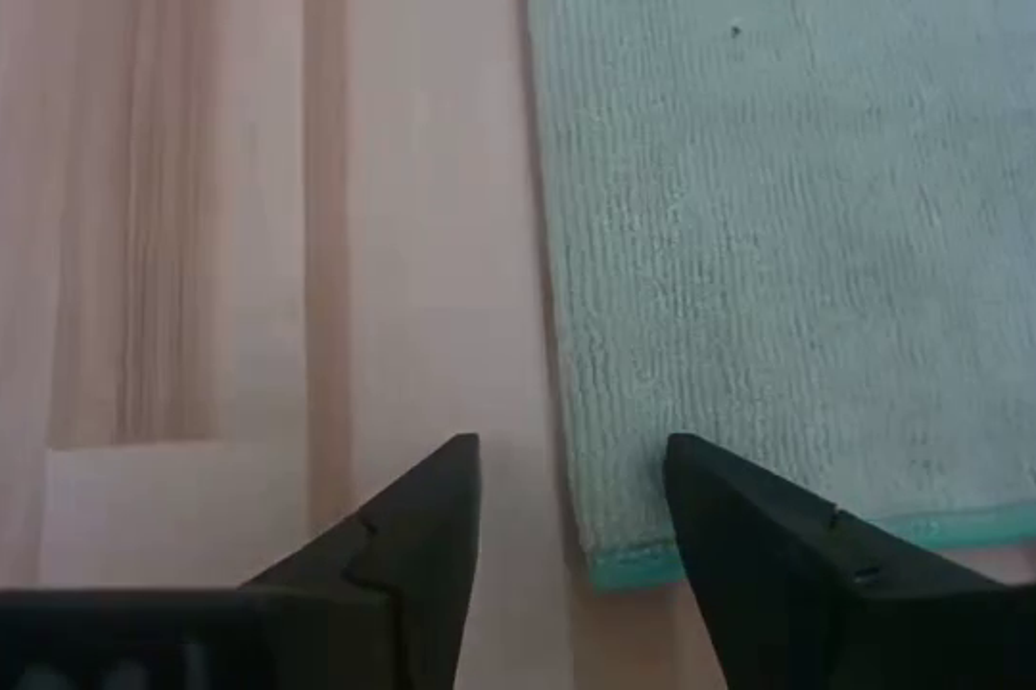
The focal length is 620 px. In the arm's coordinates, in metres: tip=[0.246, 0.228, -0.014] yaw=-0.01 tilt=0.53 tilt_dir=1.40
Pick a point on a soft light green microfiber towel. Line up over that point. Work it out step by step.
Soft light green microfiber towel: at (833, 163)
Spot straight below the gripper: (573, 454)
Error right in the picture ~ 0.057 m
Error up in the picture ~ 0.061 m
Picture right, in the arm's axes = (cos(yaw), sin(yaw)) = (cos(-0.01), sin(-0.01)) = (1.000, -0.010)
Picture up, in the arm's axes = (-sin(yaw), cos(yaw)) = (0.010, 1.000)
Move = error right * picture right + error up * picture up = 0.057 * (1.000, -0.010) + 0.061 * (0.010, 1.000) = (0.058, 0.060) m
New position = tip + move = (0.246, 0.228) + (0.058, 0.060) = (0.304, 0.288) m
Distance to move = sqrt(0.058**2 + 0.060**2) = 0.083 m
Lined up before the move (within 0.02 m)? 0.083 >= 0.02, so no
